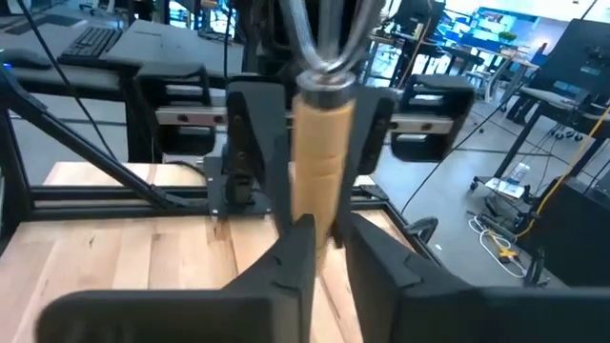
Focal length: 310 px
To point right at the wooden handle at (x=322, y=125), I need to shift 0.2 inches to the left and 1.5 inches up.
